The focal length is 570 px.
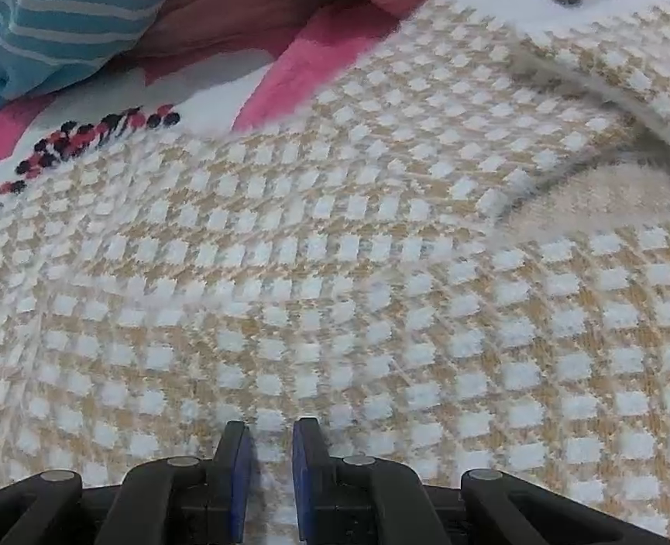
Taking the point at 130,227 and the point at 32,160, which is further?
the point at 32,160

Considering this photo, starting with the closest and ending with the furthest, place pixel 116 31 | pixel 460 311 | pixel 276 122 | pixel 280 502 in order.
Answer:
pixel 280 502 → pixel 460 311 → pixel 276 122 → pixel 116 31

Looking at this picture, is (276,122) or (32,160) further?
(32,160)

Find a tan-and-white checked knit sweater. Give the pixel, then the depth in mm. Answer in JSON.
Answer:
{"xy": [358, 263], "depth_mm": 173}

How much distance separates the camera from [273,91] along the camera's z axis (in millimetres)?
263

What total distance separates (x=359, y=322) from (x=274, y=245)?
0.044m

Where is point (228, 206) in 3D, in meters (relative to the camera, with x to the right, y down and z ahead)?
(-0.037, -0.023, 0.202)

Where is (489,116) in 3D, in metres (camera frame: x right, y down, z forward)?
(0.056, -0.056, 0.199)

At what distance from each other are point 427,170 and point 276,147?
60 millimetres

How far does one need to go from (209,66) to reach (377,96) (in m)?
0.133

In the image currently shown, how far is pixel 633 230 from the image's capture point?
0.473ft

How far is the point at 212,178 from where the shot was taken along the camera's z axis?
0.694 feet

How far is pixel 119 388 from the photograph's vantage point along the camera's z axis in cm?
16.2

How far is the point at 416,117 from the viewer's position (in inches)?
8.18

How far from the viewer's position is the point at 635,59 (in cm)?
17.5

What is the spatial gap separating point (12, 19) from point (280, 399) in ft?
0.820

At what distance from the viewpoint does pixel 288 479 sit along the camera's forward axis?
12.9cm

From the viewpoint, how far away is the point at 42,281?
0.671ft
